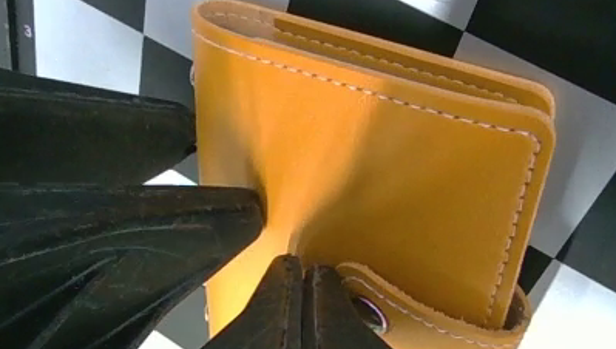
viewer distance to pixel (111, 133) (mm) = 148
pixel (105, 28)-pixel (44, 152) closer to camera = pixel (44, 152)
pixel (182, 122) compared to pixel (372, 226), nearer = pixel (372, 226)
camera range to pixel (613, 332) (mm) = 135
